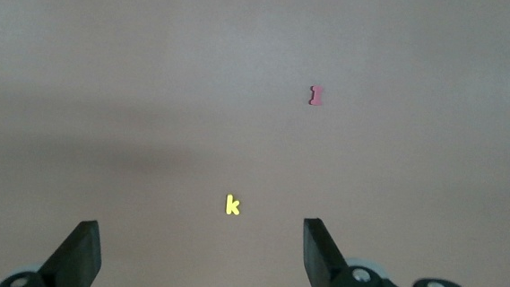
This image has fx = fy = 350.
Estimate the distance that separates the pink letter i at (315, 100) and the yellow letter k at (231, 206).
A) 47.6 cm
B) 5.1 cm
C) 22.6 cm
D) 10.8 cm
C) 22.6 cm
